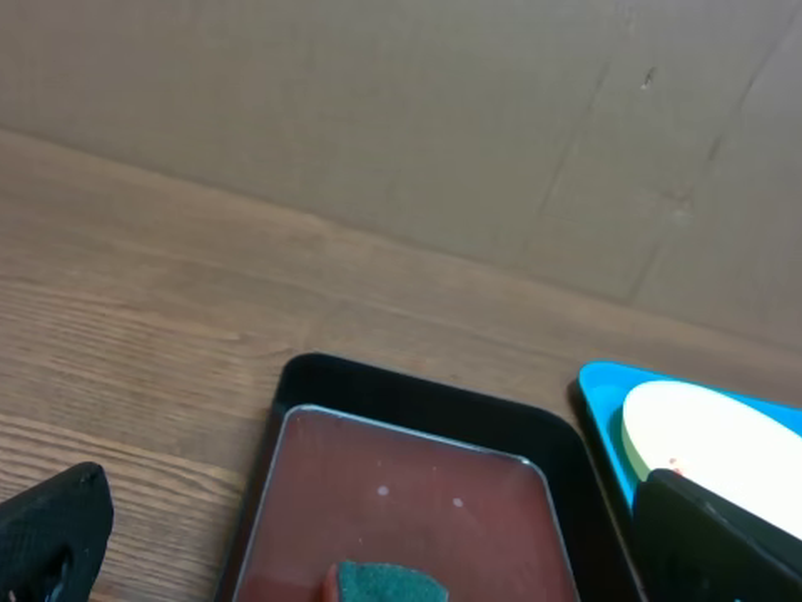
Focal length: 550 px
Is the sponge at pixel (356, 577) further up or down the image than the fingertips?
down

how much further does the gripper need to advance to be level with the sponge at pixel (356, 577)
8.4 cm

